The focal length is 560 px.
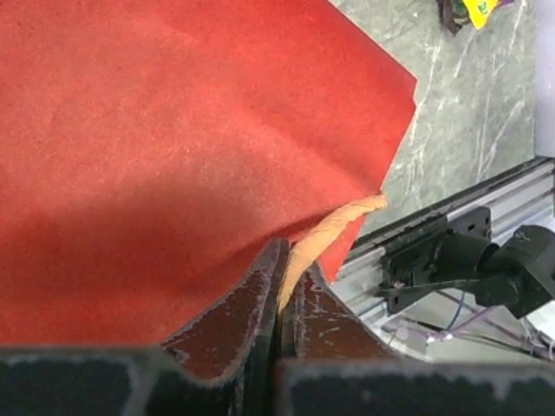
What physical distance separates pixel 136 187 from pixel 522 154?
706mm

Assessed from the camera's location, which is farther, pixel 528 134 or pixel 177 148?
pixel 528 134

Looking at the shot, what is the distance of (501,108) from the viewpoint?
0.697 m

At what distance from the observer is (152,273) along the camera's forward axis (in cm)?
16.4

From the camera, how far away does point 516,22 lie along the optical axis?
0.685 m

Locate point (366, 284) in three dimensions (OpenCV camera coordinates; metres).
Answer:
(0.093, 0.080, 0.585)

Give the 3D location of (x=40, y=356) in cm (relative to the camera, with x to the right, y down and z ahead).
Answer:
(-1.5, 0.9, 3.7)

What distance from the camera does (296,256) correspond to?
0.133 meters

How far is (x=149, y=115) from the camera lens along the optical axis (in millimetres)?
165

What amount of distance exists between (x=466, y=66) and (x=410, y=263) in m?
0.238

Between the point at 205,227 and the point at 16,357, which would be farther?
the point at 205,227

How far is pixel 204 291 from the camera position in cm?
16.4

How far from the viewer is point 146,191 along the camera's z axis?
163 millimetres

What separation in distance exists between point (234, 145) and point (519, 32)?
2.140 ft

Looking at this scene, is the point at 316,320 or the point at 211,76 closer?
the point at 316,320

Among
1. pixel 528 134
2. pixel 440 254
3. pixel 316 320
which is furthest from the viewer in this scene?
pixel 528 134

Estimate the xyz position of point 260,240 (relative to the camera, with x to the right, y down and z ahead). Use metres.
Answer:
(-0.005, 0.009, 0.167)

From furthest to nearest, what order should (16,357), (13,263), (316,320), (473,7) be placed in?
(473,7), (13,263), (316,320), (16,357)

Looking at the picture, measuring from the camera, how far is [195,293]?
0.164 meters

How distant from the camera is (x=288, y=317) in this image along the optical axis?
97 mm

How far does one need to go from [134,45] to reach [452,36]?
0.518 m

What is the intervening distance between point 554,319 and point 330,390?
56.3 centimetres

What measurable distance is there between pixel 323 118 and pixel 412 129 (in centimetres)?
43.6
